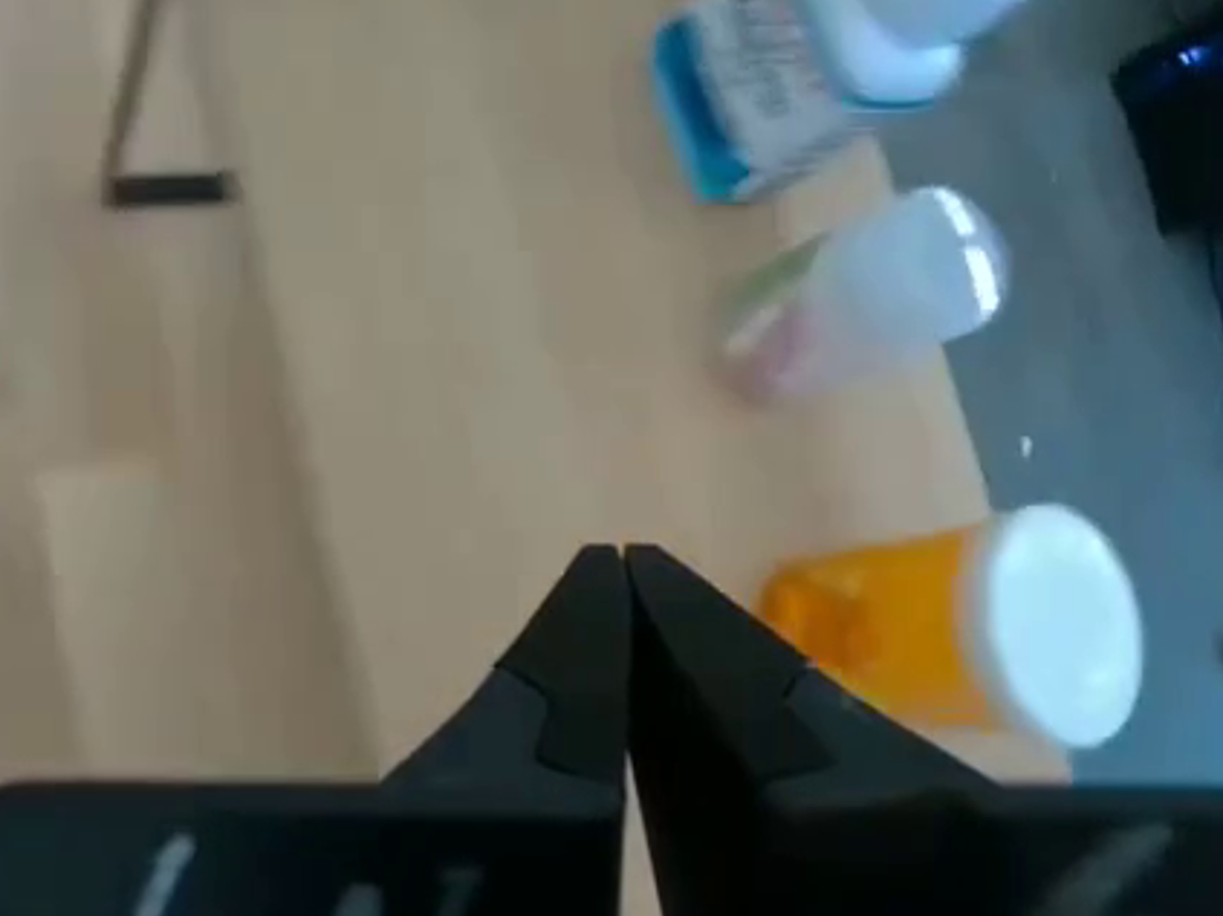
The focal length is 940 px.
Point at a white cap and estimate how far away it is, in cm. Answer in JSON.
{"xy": [1048, 590], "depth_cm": 17.7}
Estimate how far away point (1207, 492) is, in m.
2.25
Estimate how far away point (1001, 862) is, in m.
0.04
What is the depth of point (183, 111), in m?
0.34
